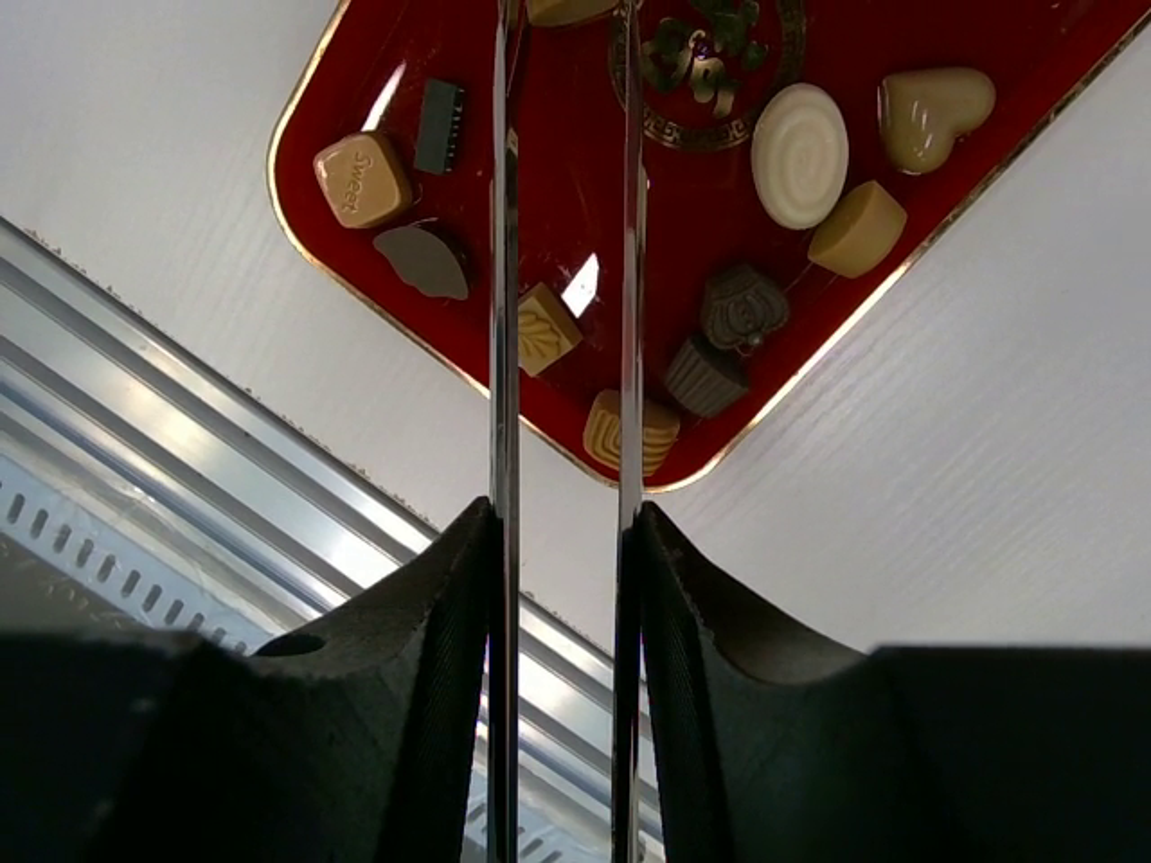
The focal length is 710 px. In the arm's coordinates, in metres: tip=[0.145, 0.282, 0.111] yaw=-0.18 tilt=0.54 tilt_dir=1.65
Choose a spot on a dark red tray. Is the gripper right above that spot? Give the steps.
Dark red tray: pixel (1040, 49)
Going straight down, the gripper lands at: (605, 408)
Error right in the image ≈ 0.112 m
Error up in the image ≈ 0.100 m
Image right, in the arm's axes = (cos(yaw), sin(yaw)) = (cos(-0.18), sin(-0.18)) = (0.984, -0.179)
Image up, in the arm's axes = (-sin(yaw), cos(yaw)) = (0.179, 0.984)
Move = error right × image right + error up × image up = 0.112 × (0.984, -0.179) + 0.100 × (0.179, 0.984) = (0.128, 0.078) m
New position = tip + move = (0.145, 0.282) + (0.128, 0.078) = (0.273, 0.360) m
Length of the move = √(0.128² + 0.078²) = 0.150 m
Lined up (within 0.02 m)? 0.150 ≥ 0.02, so no
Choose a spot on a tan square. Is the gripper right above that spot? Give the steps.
Tan square: pixel (549, 333)
Going straight down, the gripper lands at: (605, 408)
Error right in the image ≈ -0.018 m
Error up in the image ≈ 0.021 m
Image right, in the arm's axes = (cos(yaw), sin(yaw)) = (cos(-0.18), sin(-0.18)) = (0.984, -0.179)
Image up, in the arm's axes = (-sin(yaw), cos(yaw)) = (0.179, 0.984)
Move = error right × image right + error up × image up = -0.018 × (0.984, -0.179) + 0.021 × (0.179, 0.984) = (-0.014, 0.024) m
New position = tip + move = (0.145, 0.282) + (-0.014, 0.024) = (0.131, 0.306) m
Length of the move = √((-0.014)² + 0.024²) = 0.028 m
Lined up (within 0.02 m)? 0.028 ≥ 0.02, so no
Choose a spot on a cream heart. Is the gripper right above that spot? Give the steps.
Cream heart: pixel (932, 106)
Going straight down, the gripper lands at: (605, 408)
Error right in the image ≈ 0.085 m
Error up in the image ≈ 0.086 m
Image right, in the arm's axes = (cos(yaw), sin(yaw)) = (cos(-0.18), sin(-0.18)) = (0.984, -0.179)
Image up, in the arm's axes = (-sin(yaw), cos(yaw)) = (0.179, 0.984)
Move = error right × image right + error up × image up = 0.085 × (0.984, -0.179) + 0.086 × (0.179, 0.984) = (0.099, 0.069) m
New position = tip + move = (0.145, 0.282) + (0.099, 0.069) = (0.244, 0.351) m
Length of the move = √(0.099² + 0.069²) = 0.121 m
Lined up (within 0.02 m)? 0.121 ≥ 0.02, so no
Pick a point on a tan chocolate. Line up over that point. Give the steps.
Tan chocolate: pixel (362, 175)
Going straight down, the gripper lands at: (605, 408)
Error right in the image ≈ -0.076 m
Error up in the image ≈ 0.067 m
Image right, in the arm's axes = (cos(yaw), sin(yaw)) = (cos(-0.18), sin(-0.18)) = (0.984, -0.179)
Image up, in the arm's axes = (-sin(yaw), cos(yaw)) = (0.179, 0.984)
Move = error right × image right + error up × image up = -0.076 × (0.984, -0.179) + 0.067 × (0.179, 0.984) = (-0.063, 0.080) m
New position = tip + move = (0.145, 0.282) + (-0.063, 0.080) = (0.082, 0.362) m
Length of the move = √((-0.063)² + 0.080²) = 0.102 m
Lined up before moving (within 0.02 m)? 0.102 ≥ 0.02, so no
